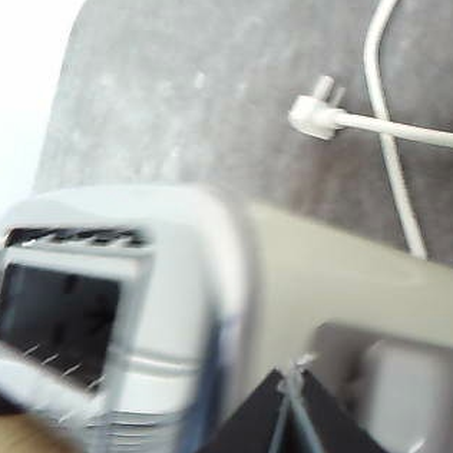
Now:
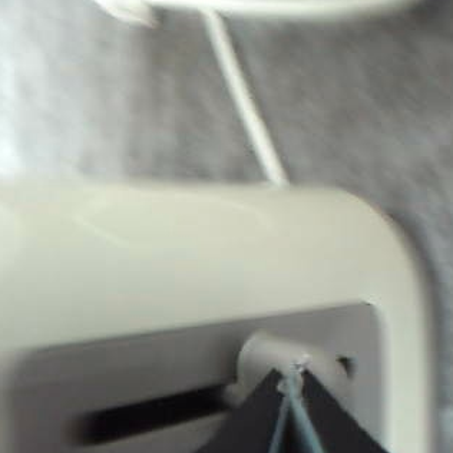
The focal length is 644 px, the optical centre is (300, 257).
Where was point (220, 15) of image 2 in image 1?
[394, 137]
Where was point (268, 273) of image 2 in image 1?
out of view
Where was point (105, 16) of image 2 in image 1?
[283, 128]
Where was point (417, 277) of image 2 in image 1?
out of view
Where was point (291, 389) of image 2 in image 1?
on the gripper
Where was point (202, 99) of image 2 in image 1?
[362, 201]
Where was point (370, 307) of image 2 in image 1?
out of view
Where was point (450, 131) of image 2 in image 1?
out of view
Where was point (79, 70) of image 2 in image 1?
[245, 166]
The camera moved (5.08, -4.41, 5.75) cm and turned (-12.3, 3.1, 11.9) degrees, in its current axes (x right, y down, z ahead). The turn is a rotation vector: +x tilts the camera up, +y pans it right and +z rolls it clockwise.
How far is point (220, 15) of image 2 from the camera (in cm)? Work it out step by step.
Match in image 1: (394, 137)
Lens distortion: small
Without the rotation = (394, 137) rotated by (12.3, -3.1, -11.9) degrees = (321, -27)
Shift in x = 321 - 220 = 101 px
Pixels from centre = 321 - 300 = 21 px
Depth = (focal length * move right - pixels from centre * move ahead) / shift = (644 * 5.08 - 21 * 5.75) / 101 = (3271.52 - 120.75) / 101 = 3150.77 / 101 = 31.2 cm
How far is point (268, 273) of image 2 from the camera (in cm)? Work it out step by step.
Match in image 1: out of view, so can't triangulate
Depth by eye: about 16.9 cm
